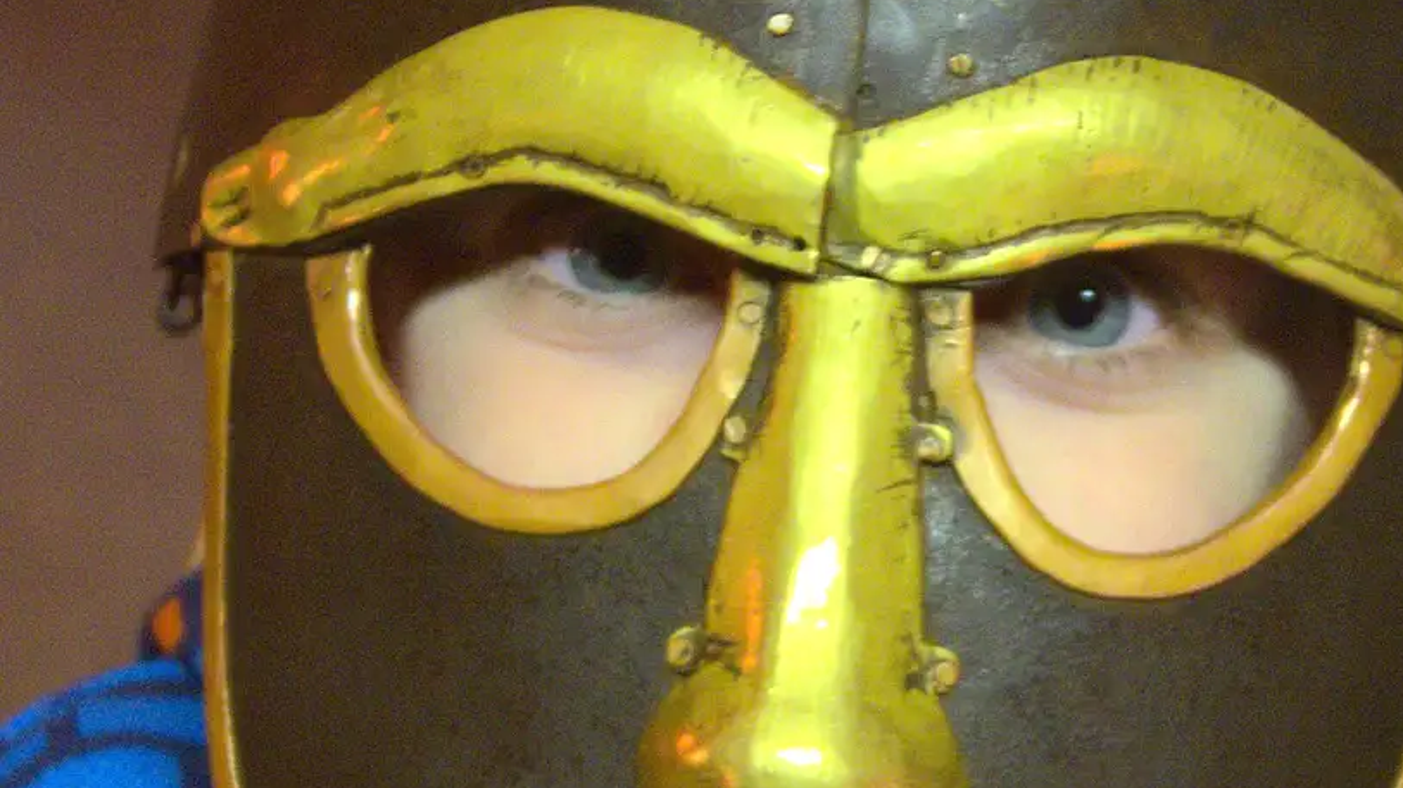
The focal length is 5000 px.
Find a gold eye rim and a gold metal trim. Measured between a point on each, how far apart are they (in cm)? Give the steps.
Gold eye rim: at (1179, 559), depth ≈ 69.6 cm
Gold metal trim: at (887, 185), depth ≈ 65.9 cm
Difference across the image ≈ 6.4 cm
Depth difference = 69.6 - 65.9 = 3.7 cm
Straight-line distance = √(difference across the image² + depth difference²) = √(6.4² + 3.7²) = 7.4 cm
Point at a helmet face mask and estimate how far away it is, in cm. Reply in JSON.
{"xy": [879, 187], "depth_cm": 65.9}
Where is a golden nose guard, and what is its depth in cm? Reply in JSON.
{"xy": [815, 631], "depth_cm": 66.2}
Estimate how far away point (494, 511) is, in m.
0.69
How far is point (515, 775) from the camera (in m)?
0.69
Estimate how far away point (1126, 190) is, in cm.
67.0
